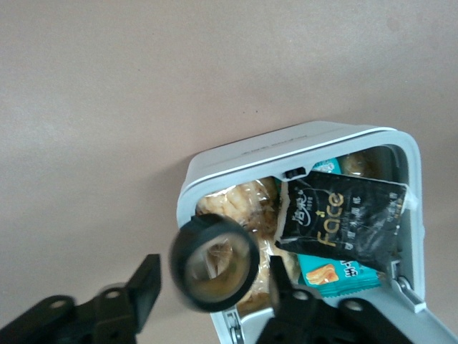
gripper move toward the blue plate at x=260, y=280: blue plate not found
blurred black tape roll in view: yes
